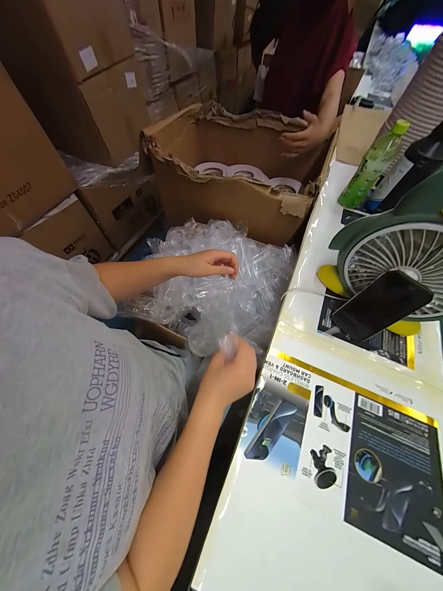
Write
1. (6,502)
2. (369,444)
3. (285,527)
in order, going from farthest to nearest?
1. (369,444)
2. (285,527)
3. (6,502)

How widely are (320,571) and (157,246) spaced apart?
726 mm

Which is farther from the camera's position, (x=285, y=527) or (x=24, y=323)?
(x=285, y=527)

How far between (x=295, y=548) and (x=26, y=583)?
31.0 cm

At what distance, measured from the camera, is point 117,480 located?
210 millimetres

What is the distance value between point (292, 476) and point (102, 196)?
1345 millimetres

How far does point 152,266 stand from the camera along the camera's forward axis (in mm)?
384

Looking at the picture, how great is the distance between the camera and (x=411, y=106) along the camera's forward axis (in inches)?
21.34

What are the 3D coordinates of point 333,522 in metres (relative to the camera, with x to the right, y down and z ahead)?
(0.164, 0.332, 0.282)

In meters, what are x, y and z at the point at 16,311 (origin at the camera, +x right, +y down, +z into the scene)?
(-0.185, 0.015, 0.174)

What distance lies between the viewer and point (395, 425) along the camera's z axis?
34.0 cm

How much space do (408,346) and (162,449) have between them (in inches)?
20.79

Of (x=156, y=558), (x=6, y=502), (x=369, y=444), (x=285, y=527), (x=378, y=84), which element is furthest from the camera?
(x=378, y=84)

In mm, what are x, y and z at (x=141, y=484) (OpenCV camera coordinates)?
(-99, 234, 239)

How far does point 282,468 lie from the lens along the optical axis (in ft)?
1.000

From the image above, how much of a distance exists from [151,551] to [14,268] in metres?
0.358

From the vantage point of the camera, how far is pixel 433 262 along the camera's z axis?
300 millimetres

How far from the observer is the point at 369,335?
0.386m

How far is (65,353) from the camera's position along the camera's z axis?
20.1 cm

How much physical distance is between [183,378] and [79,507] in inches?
11.05

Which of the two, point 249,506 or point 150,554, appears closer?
point 150,554

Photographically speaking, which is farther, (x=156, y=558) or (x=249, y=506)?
(x=249, y=506)

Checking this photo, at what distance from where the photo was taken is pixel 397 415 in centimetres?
34.8
